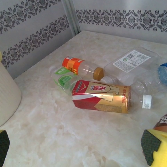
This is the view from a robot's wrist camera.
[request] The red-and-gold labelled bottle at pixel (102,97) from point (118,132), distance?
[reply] About 0.08m.
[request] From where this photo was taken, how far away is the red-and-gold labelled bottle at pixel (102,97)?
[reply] 0.32m from the camera.
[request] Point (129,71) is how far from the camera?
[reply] 0.36m or so.
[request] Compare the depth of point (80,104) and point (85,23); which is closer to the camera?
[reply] That's point (80,104).
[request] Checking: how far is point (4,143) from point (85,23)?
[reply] Estimated: 0.73m.
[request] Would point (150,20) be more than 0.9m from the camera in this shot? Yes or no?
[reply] no
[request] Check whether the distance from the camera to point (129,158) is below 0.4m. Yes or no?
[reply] yes
